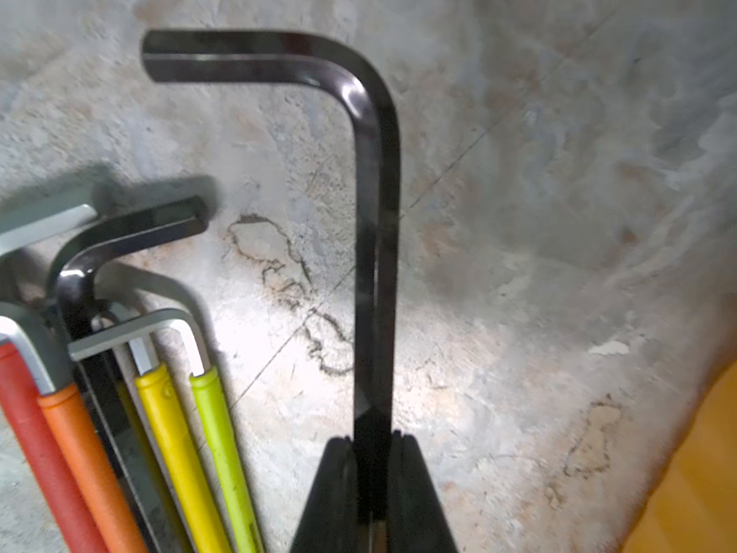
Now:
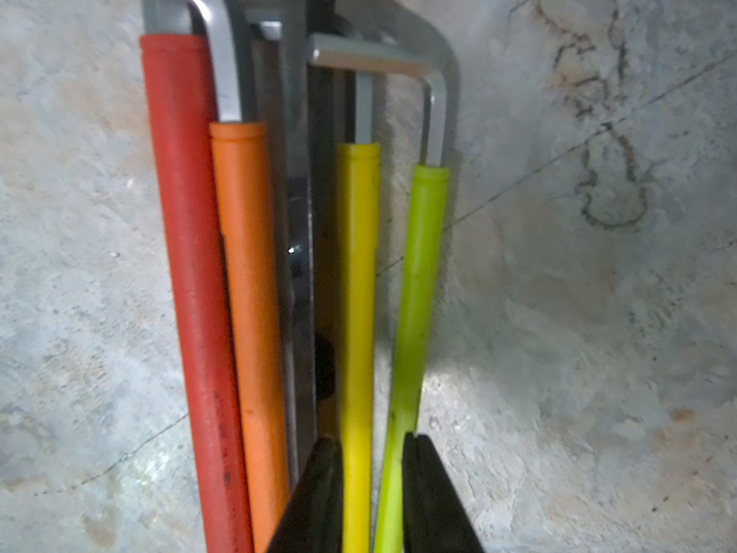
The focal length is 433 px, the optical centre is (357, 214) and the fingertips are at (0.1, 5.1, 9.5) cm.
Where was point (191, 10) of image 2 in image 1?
[0, 334]
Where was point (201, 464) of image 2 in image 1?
out of view
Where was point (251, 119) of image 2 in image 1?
[62, 386]
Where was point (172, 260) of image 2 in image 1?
[43, 490]
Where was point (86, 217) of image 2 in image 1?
out of view
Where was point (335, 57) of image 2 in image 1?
[90, 350]
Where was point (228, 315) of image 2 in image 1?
[95, 527]
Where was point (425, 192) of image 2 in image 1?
[203, 393]
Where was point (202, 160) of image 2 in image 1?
[40, 420]
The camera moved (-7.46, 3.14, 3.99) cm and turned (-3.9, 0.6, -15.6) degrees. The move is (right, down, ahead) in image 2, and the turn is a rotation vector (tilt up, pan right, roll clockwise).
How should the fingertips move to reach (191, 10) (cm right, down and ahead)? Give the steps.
In image 1: (0, 334)
Lens distortion: small
Without the rotation = (0, 334) rotated by (3.9, -0.6, 15.6) degrees = (-20, 204)
Disparity in x = -20 - 191 = -211 px
Pixels from centre = -20 - 357 = -377 px
Depth = (focal length * move right - pixels from centre * move ahead) / disparity = (433 * (-7.46) - (-377) * 3.99) / (-211) = (-3230.18 - (-1504.23)) / (-211) = -1725.95 / (-211) = 8.2 cm
Right of the camera: about -3.2 cm
Down from the camera: about -3.6 cm
Offset = (right, down, depth) - fingertips = (-3.2, -3.6, 8.2) - (0.1, 5.1, 9.5) = (-3.3, -8.7, -1.3) cm
Between the fingers? no
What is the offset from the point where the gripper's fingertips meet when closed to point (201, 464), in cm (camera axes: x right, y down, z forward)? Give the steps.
In image 1: out of view, so can't triangulate
Depth by eye: about 11.0 cm
Right of the camera: about -4.0 cm
Down from the camera: about 5.9 cm
Offset = (right, down, depth) - fingertips = (-4.0, 5.9, 11.0) - (0.1, 5.1, 9.5) = (-4.1, 0.8, 1.5) cm
Between the fingers? maybe
